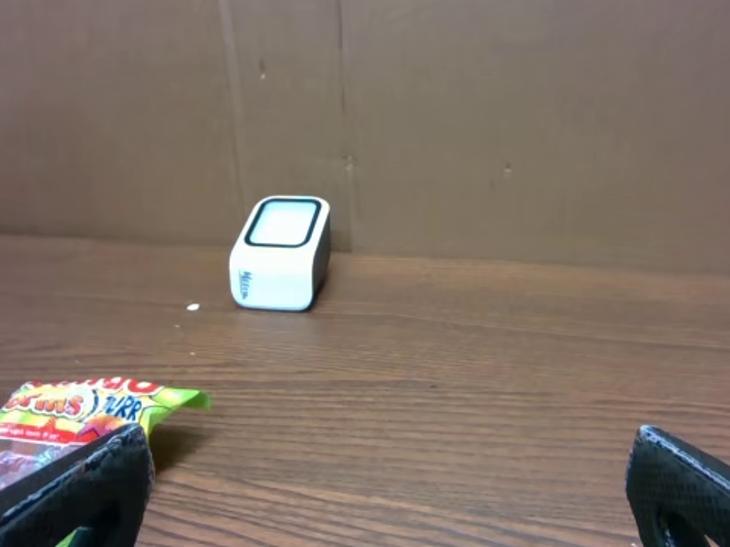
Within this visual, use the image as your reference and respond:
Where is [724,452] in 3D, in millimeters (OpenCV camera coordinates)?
(246, 122, 324)

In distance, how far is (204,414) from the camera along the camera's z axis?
38.4 centimetres

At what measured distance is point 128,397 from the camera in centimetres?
32.1

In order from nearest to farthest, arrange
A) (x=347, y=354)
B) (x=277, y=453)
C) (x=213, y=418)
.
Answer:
(x=277, y=453) < (x=213, y=418) < (x=347, y=354)

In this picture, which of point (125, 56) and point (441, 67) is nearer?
point (441, 67)

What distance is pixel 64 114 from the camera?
68.3 centimetres

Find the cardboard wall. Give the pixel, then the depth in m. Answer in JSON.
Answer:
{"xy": [513, 122], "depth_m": 0.555}

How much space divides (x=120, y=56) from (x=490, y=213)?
19.85 inches

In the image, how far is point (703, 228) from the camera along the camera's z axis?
554mm

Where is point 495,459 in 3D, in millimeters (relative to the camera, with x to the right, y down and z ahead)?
(88, 126, 330)

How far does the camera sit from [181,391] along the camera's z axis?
335 millimetres

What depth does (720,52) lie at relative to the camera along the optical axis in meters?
0.481

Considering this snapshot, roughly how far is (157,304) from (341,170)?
268mm

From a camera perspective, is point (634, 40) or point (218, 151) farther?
point (218, 151)

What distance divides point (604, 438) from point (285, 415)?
234 millimetres

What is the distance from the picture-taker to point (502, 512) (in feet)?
0.958

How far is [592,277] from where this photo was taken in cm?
57.0

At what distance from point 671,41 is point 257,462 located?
0.554 m
